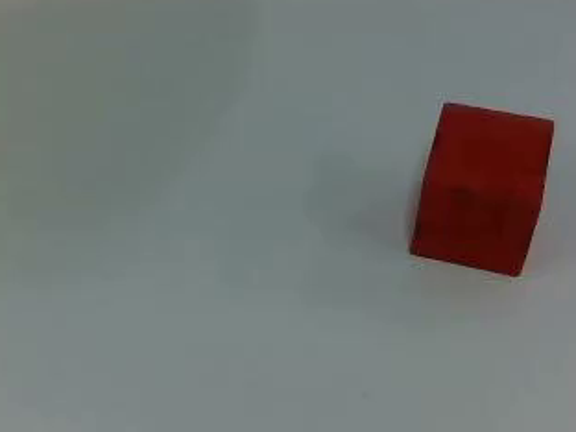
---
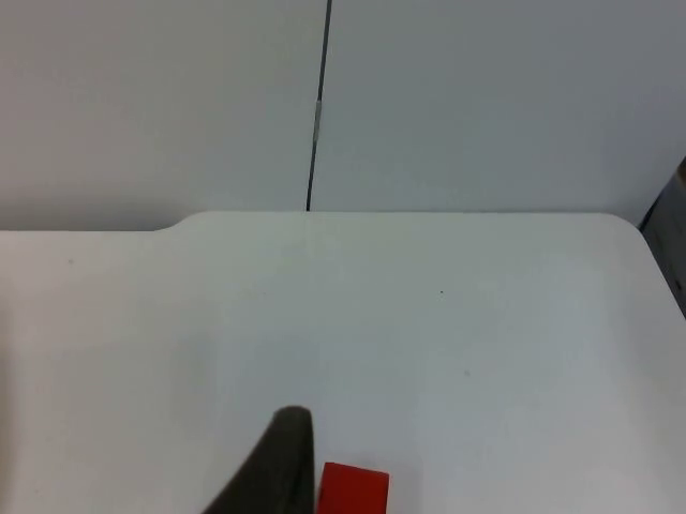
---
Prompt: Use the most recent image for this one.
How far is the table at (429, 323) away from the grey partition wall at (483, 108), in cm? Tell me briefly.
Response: Best guess: 20.9 centimeters.

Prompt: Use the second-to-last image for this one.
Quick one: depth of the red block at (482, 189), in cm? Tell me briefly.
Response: Roughly 47.3 centimeters from the viewpoint.

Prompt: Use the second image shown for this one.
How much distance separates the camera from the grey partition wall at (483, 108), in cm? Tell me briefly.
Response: Depth: 61.2 centimeters.

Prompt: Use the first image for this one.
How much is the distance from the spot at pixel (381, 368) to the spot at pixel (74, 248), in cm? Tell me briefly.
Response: Straight line: 14.8 centimeters.

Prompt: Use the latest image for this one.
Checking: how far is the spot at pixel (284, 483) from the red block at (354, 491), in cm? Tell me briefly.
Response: Close to 39.8 centimeters.

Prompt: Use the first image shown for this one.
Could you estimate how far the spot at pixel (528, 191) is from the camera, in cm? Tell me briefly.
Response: Roughly 47.0 centimeters from the viewpoint.

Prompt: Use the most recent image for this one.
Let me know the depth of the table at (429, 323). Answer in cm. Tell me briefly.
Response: Looks like 63.1 centimeters.

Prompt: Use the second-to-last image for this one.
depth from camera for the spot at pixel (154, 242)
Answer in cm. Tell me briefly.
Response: 50.8 centimeters or so.

